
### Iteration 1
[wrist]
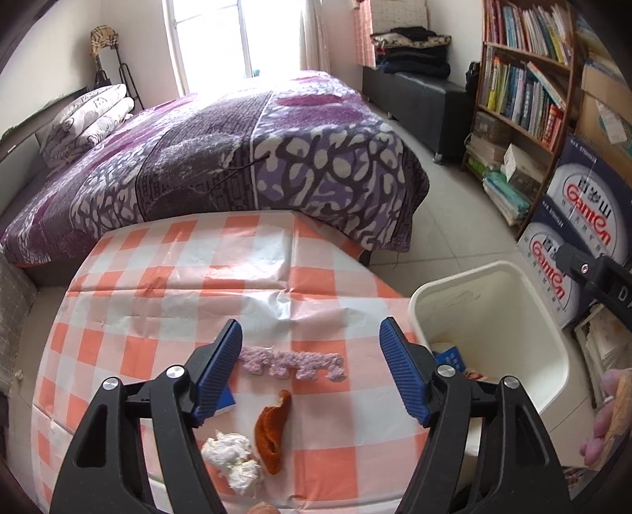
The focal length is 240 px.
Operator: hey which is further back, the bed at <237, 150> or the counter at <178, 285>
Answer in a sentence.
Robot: Between the bed at <237, 150> and the counter at <178, 285>, the more distant from the lens is the bed.
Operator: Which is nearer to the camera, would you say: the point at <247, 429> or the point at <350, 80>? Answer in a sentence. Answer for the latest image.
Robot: Of the point at <350, 80> and the point at <247, 429>, the one nearer the lens is the point at <247, 429>.
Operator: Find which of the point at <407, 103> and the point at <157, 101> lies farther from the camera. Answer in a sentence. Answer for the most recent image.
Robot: Depth comparison of the point at <407, 103> and the point at <157, 101>: the farther is the point at <157, 101>.

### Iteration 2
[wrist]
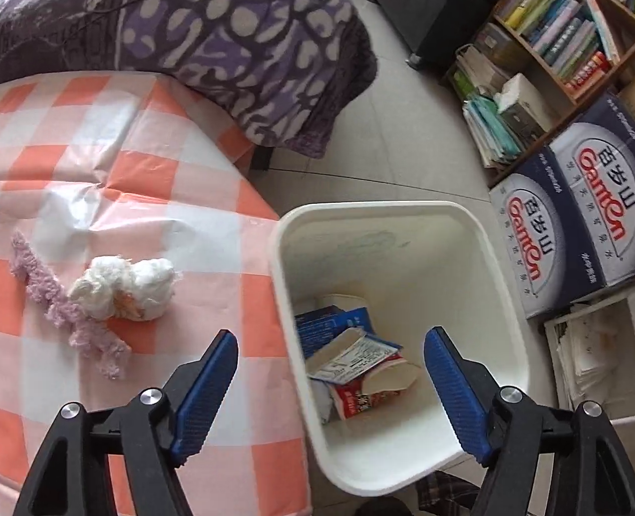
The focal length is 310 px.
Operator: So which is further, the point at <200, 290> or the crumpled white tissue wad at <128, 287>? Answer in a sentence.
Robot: When the point at <200, 290> and the crumpled white tissue wad at <128, 287> are compared by camera distance, the farther is the point at <200, 290>.
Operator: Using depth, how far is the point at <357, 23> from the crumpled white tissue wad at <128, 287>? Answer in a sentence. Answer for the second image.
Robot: Going straight from the point at <357, 23> to the crumpled white tissue wad at <128, 287> covers 39.8 cm.
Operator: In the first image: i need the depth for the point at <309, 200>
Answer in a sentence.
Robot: The camera sees the point at <309, 200> at a depth of 41.2 cm.
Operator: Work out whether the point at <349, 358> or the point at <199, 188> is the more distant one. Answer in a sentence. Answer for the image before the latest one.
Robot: Between the point at <349, 358> and the point at <199, 188>, the object deeper in the scene is the point at <199, 188>.
